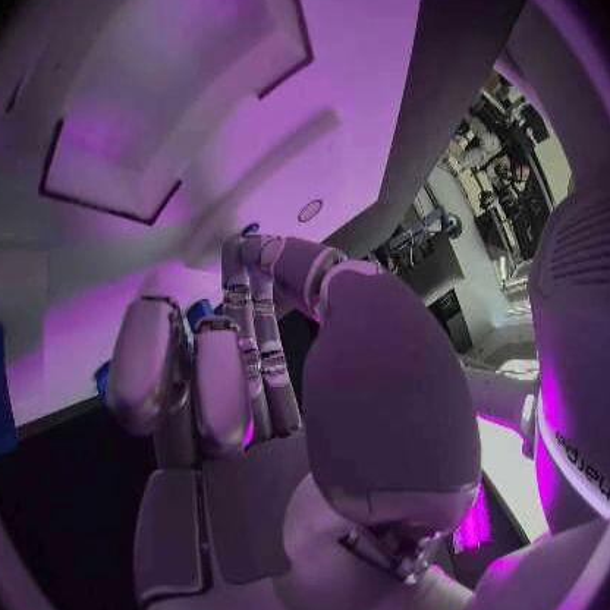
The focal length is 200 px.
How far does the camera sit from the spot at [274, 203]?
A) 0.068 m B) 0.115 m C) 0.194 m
B) 0.115 m
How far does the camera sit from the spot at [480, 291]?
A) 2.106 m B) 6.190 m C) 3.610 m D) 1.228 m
A) 2.106 m
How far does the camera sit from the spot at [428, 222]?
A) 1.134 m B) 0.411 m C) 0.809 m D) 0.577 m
A) 1.134 m
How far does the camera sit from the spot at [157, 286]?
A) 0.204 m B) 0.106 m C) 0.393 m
B) 0.106 m
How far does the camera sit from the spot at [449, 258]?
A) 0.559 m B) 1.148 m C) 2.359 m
B) 1.148 m
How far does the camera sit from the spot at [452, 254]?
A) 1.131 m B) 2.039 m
A) 1.131 m
